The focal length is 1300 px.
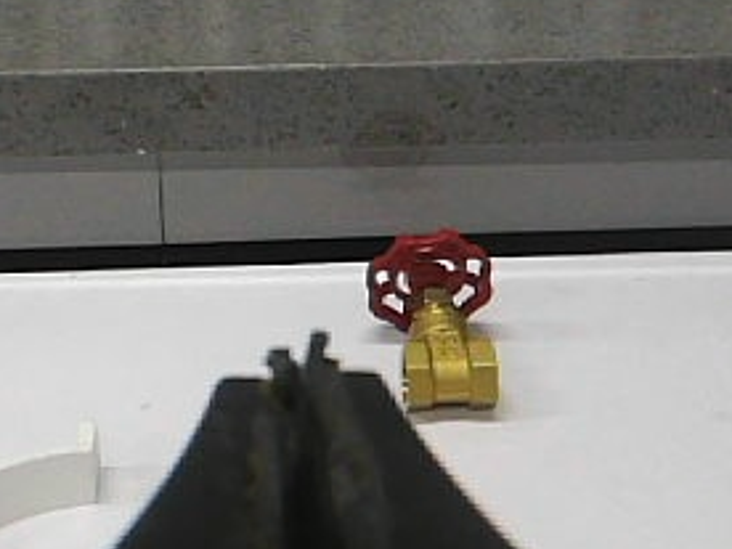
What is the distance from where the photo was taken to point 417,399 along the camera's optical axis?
1.602 ft

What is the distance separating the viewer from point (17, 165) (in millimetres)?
579

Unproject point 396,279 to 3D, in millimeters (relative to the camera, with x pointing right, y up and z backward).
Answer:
(12, -2, -533)

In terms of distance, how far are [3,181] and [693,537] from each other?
33.3cm

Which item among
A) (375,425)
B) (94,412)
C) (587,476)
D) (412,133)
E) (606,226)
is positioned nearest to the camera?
(375,425)

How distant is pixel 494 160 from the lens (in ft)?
1.951

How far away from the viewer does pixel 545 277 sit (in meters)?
0.594

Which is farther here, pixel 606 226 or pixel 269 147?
pixel 606 226

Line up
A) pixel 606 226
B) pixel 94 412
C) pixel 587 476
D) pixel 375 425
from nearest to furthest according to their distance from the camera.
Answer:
pixel 375 425 < pixel 587 476 < pixel 94 412 < pixel 606 226

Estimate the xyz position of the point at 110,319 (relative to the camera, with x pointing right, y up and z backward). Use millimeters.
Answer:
(-110, -19, -557)

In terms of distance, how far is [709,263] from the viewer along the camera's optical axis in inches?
23.81

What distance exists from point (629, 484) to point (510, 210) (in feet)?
0.603

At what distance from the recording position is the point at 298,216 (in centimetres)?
60.5

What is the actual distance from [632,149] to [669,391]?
0.436 ft

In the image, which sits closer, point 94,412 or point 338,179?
point 94,412

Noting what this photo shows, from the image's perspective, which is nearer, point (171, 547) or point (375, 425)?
point (171, 547)

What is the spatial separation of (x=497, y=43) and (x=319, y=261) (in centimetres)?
13.0

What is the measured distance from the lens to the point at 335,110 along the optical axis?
0.568 meters

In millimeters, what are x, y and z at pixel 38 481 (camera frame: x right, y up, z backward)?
(-112, -71, -448)

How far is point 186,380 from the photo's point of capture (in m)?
0.515

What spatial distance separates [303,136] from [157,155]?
0.067m

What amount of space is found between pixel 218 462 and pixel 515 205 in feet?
1.680

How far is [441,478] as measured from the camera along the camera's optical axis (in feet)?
0.335
